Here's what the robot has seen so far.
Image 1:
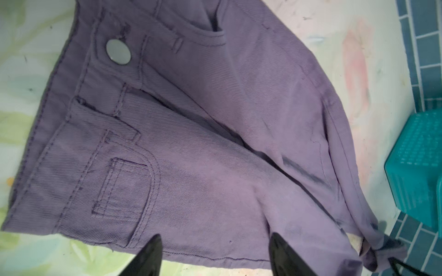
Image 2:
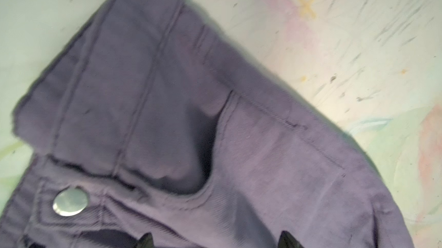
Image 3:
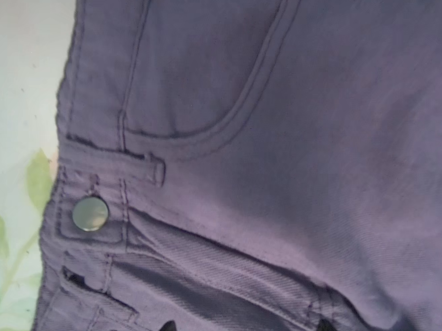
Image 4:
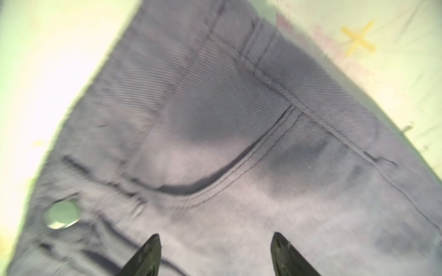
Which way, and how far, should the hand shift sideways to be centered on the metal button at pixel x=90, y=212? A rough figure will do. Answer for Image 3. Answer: 9 cm to the left
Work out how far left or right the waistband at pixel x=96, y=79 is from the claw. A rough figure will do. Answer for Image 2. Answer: 7 cm to the left
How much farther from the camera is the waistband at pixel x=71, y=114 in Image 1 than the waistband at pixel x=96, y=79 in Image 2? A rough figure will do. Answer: 2 cm
